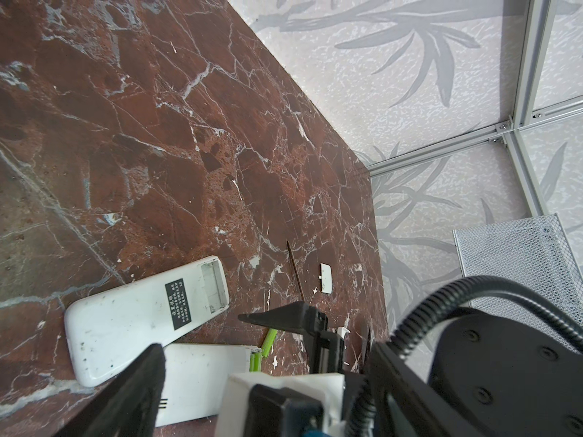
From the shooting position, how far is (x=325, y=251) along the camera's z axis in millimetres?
495

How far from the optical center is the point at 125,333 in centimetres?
16.9

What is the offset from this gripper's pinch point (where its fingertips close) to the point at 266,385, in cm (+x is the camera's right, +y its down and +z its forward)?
(-0.2, 2.6, 2.5)

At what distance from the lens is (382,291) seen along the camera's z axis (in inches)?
29.27

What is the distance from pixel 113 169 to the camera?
194mm

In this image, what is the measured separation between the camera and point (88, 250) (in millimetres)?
171

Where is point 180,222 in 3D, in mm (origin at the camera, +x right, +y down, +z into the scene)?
(-114, 4, 240)

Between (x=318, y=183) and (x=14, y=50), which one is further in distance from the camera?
(x=318, y=183)

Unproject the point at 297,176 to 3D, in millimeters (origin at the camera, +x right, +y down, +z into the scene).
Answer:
(9, -72, 457)

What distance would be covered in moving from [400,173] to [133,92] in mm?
830

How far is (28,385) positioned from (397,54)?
2.244ft

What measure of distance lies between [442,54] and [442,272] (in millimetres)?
514

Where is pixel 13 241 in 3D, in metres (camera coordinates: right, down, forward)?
(-0.177, 0.014, 0.138)

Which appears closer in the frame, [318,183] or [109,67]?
[109,67]

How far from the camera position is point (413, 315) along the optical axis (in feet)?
0.35

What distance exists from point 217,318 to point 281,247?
147 mm

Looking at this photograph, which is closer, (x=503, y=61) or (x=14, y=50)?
(x=14, y=50)

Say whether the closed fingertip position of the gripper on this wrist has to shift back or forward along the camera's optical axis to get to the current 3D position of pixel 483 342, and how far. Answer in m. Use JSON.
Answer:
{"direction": "forward", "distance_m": 0.035}

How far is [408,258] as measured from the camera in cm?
79.5

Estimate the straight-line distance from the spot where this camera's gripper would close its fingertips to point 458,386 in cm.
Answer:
8.7

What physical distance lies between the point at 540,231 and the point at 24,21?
888mm

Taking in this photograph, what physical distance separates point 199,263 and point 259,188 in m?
0.15

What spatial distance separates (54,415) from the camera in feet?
0.46

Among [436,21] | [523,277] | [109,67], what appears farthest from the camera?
[523,277]

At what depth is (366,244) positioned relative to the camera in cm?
70.2

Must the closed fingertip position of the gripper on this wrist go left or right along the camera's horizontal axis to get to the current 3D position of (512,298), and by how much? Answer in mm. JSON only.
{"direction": "right", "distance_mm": 115}

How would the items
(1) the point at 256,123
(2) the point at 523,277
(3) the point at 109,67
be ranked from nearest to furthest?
(3) the point at 109,67 < (1) the point at 256,123 < (2) the point at 523,277
